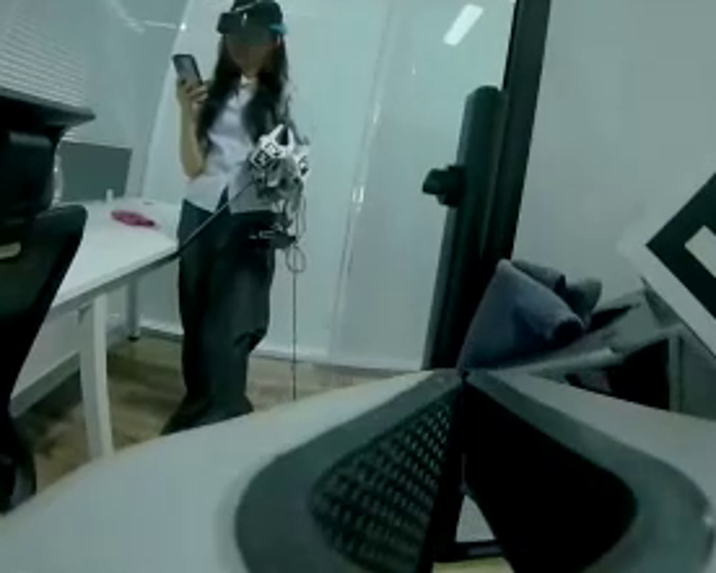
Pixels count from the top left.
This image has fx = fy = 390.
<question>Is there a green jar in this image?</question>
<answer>no</answer>
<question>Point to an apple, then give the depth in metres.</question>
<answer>No apple in view, so I can't say.</answer>
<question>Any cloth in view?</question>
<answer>yes</answer>
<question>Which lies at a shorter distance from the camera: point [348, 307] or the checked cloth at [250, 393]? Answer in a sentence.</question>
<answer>No checked cloth in view, so I can't say.</answer>
